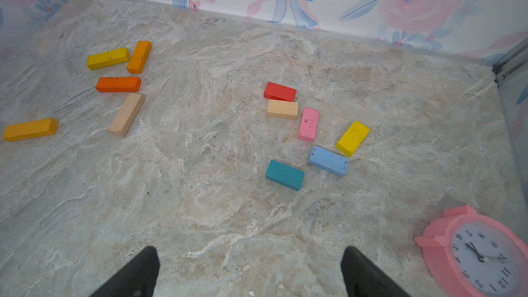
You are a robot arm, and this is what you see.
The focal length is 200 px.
Report the horizontal and vertical correction that brings the gripper in line with the pink alarm clock.
Right by 30.3 centimeters and down by 15.7 centimeters.
how much distance between gripper fingers and the pink block seen at [307, 130]
29.6 centimeters.
How far off is the short yellow block seen at [348, 143] from the hand's fingertips?
30.9 centimeters.
In 3D, how far are the fingertips from the blue block seen at [282, 174]?
24.0 centimeters.
